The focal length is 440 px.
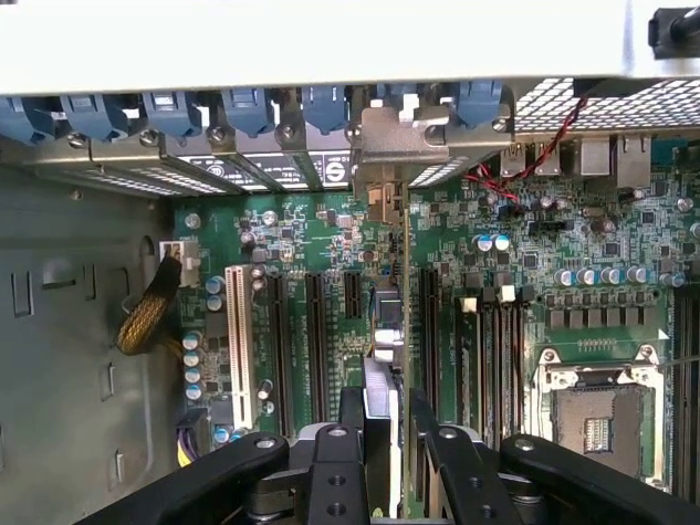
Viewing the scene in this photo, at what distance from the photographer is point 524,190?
0.771 ft

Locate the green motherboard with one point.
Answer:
(327, 234)

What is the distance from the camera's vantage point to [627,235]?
23.9cm

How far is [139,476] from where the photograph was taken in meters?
0.202

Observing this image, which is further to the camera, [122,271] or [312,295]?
[312,295]

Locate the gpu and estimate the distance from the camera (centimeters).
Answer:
(388,328), 14.7 centimeters

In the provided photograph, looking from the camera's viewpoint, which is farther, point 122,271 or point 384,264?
point 384,264

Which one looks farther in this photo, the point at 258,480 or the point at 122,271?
the point at 122,271

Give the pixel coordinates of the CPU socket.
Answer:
(598,417)

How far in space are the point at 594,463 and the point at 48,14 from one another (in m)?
0.141

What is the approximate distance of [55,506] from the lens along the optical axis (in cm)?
14.5

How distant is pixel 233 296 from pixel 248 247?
29 millimetres

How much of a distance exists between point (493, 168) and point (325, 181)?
88mm

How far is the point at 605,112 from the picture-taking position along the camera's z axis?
0.548 feet

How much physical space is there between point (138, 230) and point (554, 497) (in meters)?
0.200

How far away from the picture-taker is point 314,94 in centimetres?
11.0

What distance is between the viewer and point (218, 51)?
3.23 inches

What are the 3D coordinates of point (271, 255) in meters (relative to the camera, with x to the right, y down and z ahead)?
(-0.043, -0.004, 0.236)

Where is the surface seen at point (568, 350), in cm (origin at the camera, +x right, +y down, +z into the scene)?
(12.3, 5.0, 24.2)

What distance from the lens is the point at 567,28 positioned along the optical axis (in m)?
0.084
